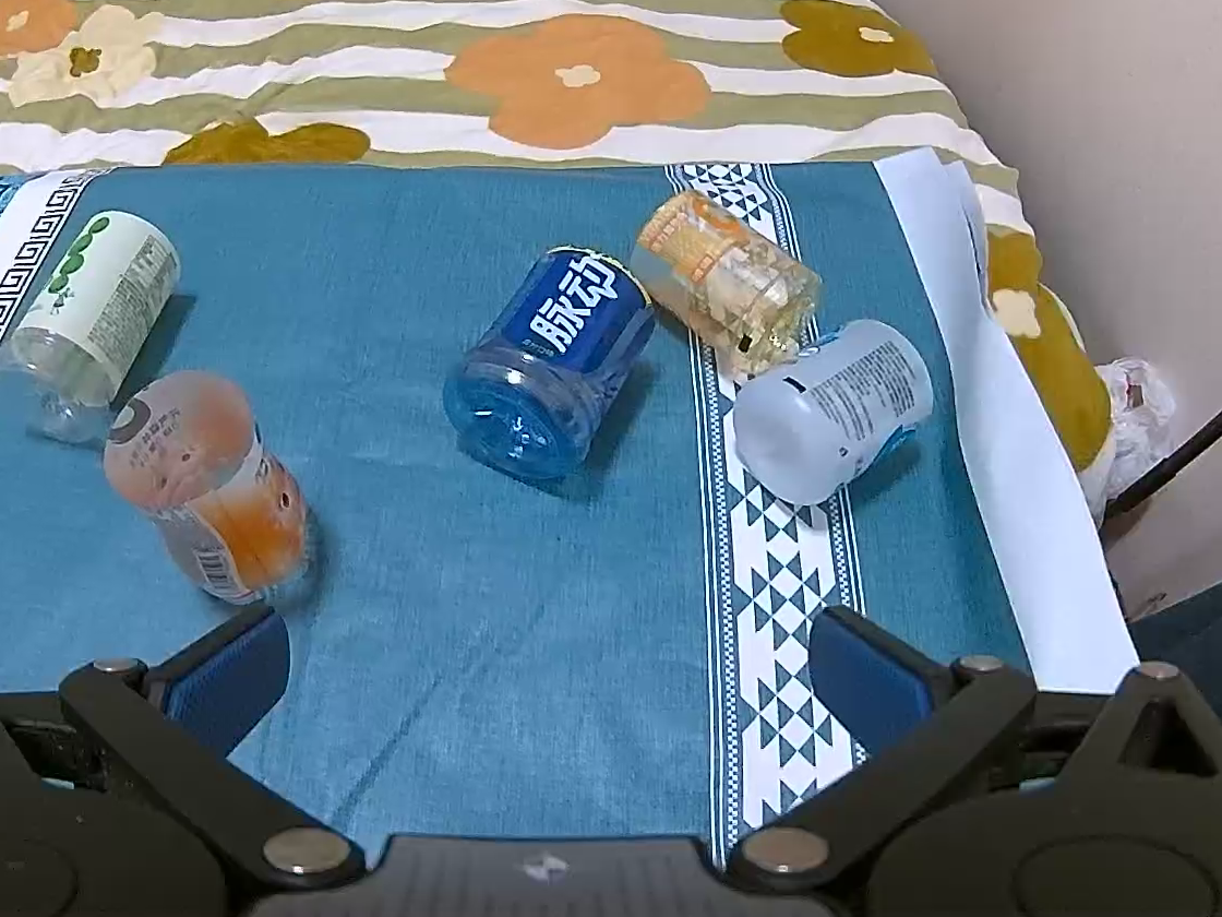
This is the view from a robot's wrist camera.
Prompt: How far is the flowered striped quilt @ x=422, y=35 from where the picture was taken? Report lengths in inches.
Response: 35.7 inches or so.

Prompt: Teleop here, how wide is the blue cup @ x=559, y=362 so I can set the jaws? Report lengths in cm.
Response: Around 6.1 centimeters, I'd say.

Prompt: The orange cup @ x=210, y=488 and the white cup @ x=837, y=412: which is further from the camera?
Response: I'd go with the white cup.

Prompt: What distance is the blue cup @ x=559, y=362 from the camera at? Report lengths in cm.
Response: 32.2 centimeters.

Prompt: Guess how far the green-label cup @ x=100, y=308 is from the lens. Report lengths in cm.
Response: It's 34.6 centimeters away.

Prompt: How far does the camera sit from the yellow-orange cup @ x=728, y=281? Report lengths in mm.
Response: 361 millimeters or so.

